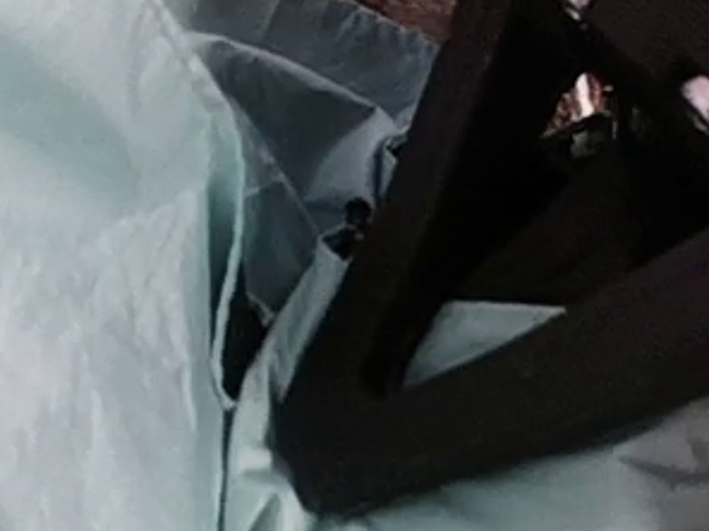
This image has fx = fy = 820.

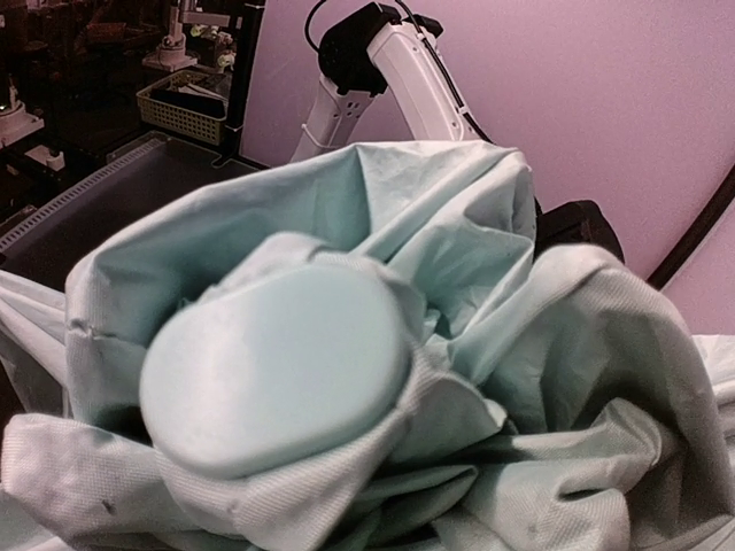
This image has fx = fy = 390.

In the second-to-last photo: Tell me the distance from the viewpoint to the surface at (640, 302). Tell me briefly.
Depth: 6.9 centimetres.
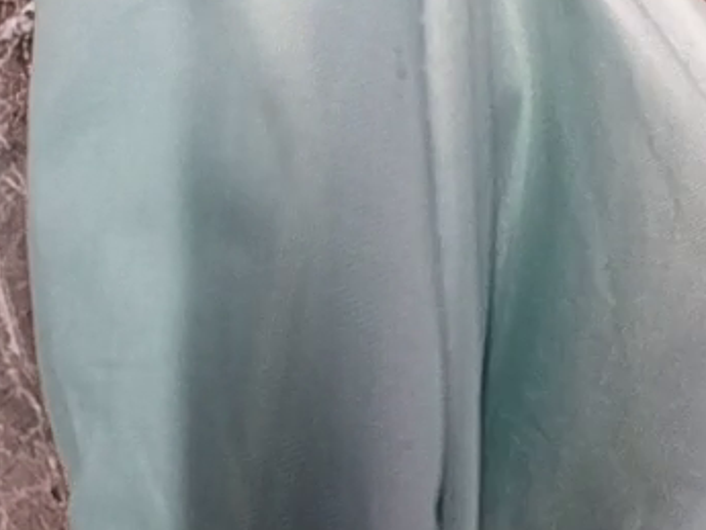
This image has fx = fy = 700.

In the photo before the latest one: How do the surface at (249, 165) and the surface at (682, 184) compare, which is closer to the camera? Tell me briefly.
Closer: the surface at (682, 184)
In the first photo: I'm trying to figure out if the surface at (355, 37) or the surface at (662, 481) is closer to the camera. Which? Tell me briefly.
The surface at (662, 481) is closer.
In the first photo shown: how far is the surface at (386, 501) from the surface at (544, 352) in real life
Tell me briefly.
~2.5 centimetres
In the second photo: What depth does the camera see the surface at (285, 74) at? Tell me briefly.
73.9 centimetres, roughly.
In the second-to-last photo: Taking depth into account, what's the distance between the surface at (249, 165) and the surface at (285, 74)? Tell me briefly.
Estimated: 23.1 centimetres.
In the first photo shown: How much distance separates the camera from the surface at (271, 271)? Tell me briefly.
The depth is 12.4 centimetres.
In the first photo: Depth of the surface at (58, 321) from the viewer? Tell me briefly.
Its depth is about 10.5 centimetres.
